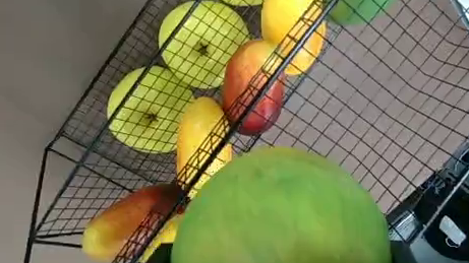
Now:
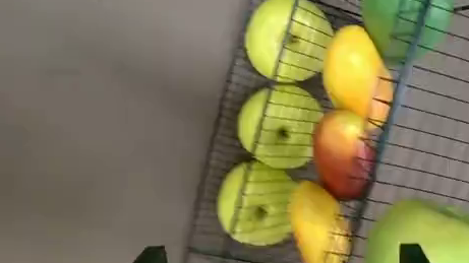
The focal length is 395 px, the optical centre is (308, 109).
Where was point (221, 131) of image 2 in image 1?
[140, 26]
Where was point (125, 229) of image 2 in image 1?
out of view
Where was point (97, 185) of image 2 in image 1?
out of view
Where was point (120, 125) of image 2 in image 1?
out of view
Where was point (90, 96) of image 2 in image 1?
out of view
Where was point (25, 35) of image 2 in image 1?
out of view
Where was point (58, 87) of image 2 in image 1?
out of view
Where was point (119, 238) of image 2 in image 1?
out of view
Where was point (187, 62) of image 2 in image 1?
out of view
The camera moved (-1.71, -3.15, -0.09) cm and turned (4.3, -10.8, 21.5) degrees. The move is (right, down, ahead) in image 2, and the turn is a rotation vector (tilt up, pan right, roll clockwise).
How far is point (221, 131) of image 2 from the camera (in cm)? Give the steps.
Match in image 1: (140, 26)
Lens distortion: small
Without the rotation = (140, 26) rotated by (-4.3, 10.8, -21.5) degrees = (210, 109)
Shift in y = 109 - 131 = -22 px
Pixels from centre = 109 - 109 = 0 px
Depth = (focal length * move down - pixels from centre * move ahead) / shift = (395 * (-3.15) - 0 * (-0.09)) / (-22) = (-1244.25 - 0) / (-22) = -1244.25 / (-22) = 56.6 cm
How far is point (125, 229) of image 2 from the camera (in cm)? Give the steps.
Match in image 1: out of view, so can't triangulate
Estimated depth ≈ 56.1 cm
